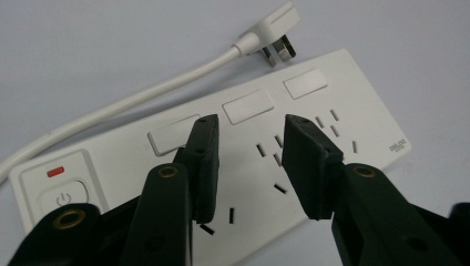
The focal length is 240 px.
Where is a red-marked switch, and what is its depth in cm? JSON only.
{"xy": [58, 171], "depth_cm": 10.9}
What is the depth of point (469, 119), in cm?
21.2
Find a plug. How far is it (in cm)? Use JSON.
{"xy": [265, 34], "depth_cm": 15.8}
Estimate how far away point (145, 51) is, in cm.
17.0
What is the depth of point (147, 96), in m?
0.14
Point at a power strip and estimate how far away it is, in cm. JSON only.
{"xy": [93, 172], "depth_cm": 11.4}
